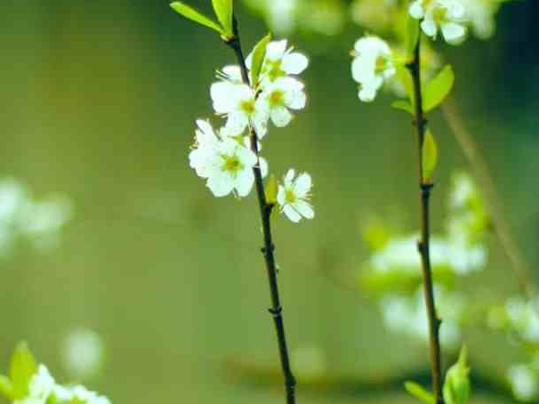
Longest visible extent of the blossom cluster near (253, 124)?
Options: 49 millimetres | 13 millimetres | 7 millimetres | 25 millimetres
49 millimetres
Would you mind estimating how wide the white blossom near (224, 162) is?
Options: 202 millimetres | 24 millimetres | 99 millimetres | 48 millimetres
24 millimetres
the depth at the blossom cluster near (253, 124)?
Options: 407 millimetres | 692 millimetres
407 millimetres
